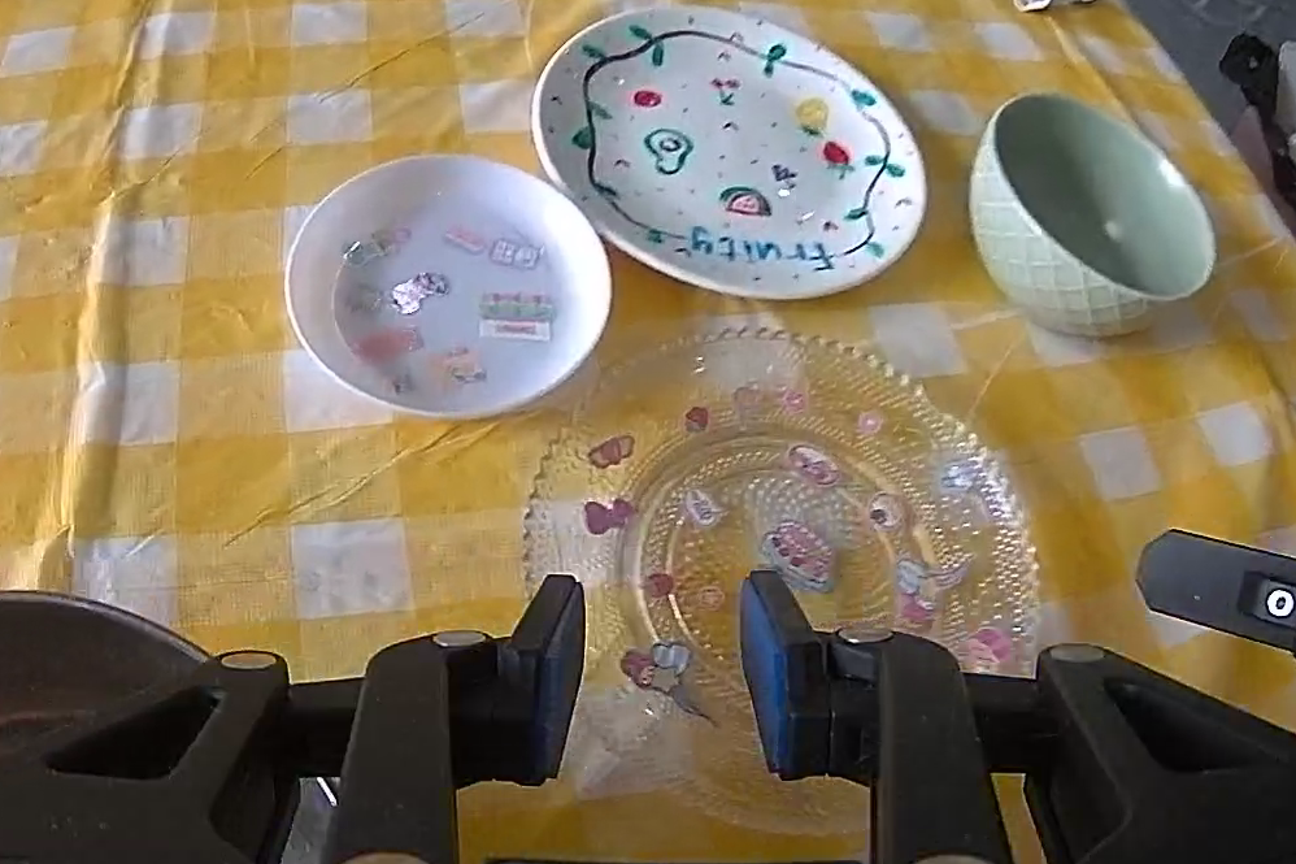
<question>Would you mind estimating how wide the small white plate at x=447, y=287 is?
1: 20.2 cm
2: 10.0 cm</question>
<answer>2</answer>
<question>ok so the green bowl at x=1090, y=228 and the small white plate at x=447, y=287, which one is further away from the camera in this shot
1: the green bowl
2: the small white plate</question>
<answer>1</answer>
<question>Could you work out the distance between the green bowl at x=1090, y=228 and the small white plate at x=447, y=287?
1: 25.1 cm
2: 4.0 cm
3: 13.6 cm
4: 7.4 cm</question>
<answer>1</answer>
